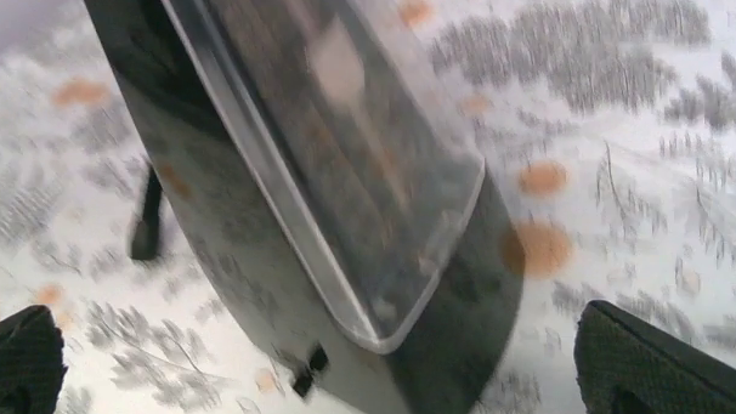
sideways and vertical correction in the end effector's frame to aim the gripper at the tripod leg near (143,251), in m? left 0.101 / down 0.104
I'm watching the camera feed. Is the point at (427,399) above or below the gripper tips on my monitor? below
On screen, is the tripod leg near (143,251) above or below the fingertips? above
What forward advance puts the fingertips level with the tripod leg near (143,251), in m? 0.166
